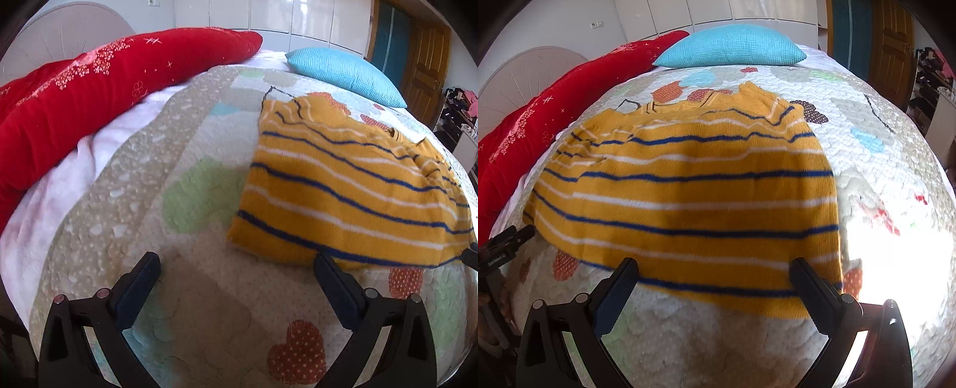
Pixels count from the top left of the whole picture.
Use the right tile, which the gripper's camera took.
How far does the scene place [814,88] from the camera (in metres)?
0.260

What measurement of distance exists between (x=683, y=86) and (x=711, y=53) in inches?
6.36

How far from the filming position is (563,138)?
1.132ft

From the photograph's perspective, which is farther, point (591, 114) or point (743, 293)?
point (591, 114)

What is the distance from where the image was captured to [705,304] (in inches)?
4.33

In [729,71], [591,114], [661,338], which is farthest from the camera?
[591,114]

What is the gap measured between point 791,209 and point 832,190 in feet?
0.110

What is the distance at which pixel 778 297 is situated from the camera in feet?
0.333

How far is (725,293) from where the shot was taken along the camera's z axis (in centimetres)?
10.9

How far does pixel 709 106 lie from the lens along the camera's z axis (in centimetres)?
23.5

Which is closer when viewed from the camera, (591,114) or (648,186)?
(648,186)

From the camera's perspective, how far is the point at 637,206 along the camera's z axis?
127mm

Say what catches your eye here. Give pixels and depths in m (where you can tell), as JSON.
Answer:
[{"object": "blue pillow", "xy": [731, 48], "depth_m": 0.352}, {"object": "quilted bedspread", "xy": [881, 134]}, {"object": "small mustard-yellow knit sweater", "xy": [687, 194], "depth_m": 0.127}]

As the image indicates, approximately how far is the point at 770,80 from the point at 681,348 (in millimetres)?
428

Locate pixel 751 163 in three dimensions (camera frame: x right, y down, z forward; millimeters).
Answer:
(27, -30, 129)

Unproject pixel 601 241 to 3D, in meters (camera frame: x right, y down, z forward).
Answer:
(-0.092, 0.029, 0.129)

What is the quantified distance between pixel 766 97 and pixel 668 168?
0.471ft

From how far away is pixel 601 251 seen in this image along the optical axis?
12.8 centimetres
